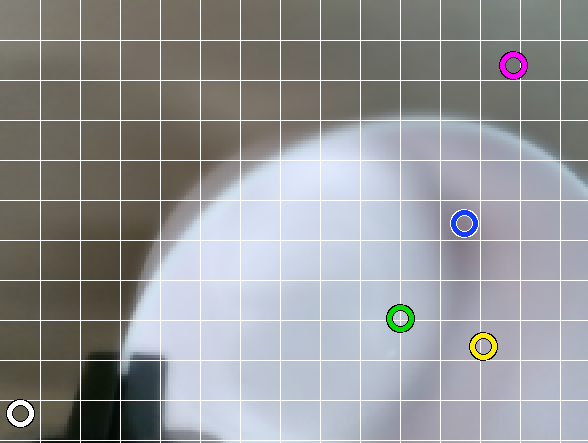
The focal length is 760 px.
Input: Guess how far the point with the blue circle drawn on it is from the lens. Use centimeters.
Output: Close to 20.5 cm.
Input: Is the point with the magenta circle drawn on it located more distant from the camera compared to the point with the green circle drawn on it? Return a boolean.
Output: True
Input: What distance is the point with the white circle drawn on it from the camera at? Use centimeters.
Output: Around 27.4 cm.
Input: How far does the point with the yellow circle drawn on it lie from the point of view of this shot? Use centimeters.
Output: It's roughly 21.1 cm from the lens.
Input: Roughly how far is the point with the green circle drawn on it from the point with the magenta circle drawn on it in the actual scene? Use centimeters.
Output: Looks like 12.2 cm.
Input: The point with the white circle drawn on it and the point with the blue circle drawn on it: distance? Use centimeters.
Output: 17.4 cm or so.
